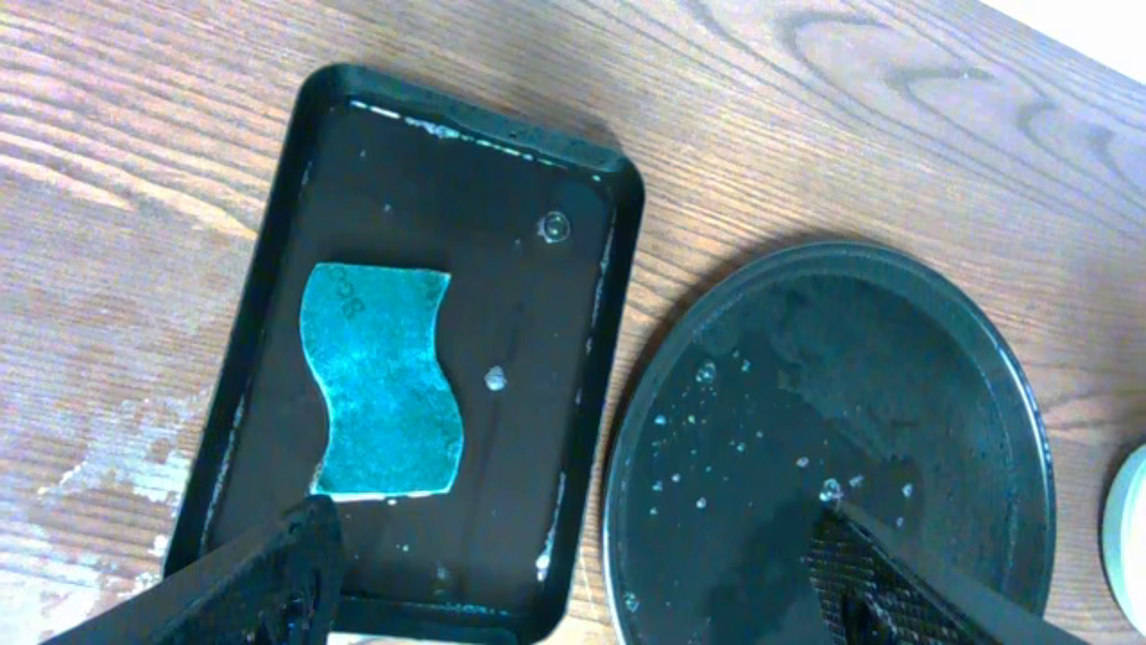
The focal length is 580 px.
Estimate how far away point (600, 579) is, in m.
0.348
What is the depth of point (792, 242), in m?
0.410
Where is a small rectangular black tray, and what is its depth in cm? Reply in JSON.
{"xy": [521, 269], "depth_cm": 34.5}
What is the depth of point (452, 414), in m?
0.303
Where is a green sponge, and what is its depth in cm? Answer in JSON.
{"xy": [380, 380], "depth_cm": 29.3}
